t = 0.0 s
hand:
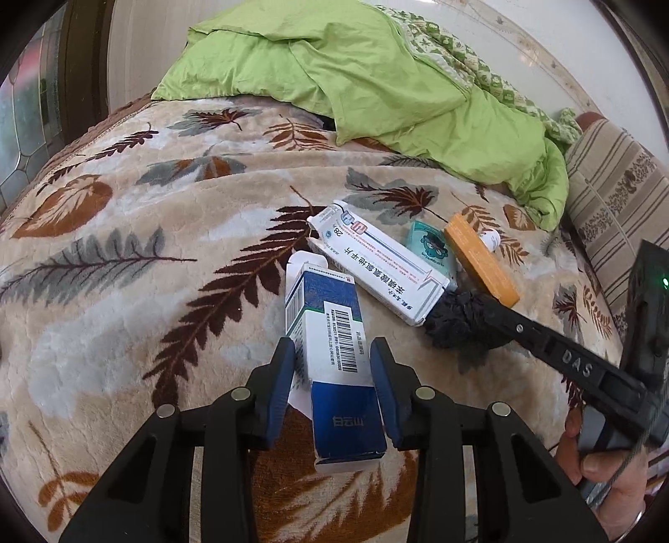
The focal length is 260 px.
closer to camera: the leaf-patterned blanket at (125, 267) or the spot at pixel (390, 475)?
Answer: the spot at pixel (390, 475)
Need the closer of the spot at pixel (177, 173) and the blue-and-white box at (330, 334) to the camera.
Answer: the blue-and-white box at (330, 334)
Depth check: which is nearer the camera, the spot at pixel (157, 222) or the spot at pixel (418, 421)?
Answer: the spot at pixel (418, 421)
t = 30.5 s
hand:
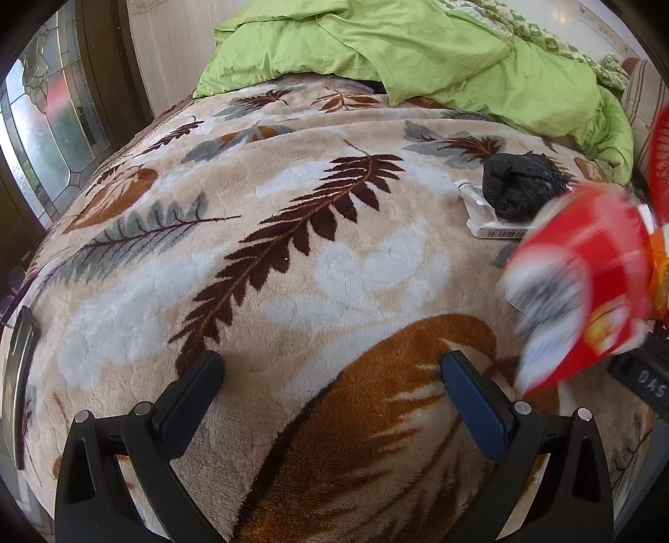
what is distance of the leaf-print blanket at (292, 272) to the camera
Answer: 13.7cm
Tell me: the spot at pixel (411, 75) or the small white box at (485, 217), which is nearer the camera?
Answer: the small white box at (485, 217)
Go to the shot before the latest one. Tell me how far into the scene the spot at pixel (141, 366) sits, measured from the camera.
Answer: 11.4cm
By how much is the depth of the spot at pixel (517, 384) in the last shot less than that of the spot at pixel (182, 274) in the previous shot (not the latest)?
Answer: 6.9cm
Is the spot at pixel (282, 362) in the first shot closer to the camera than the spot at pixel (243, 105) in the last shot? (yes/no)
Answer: yes
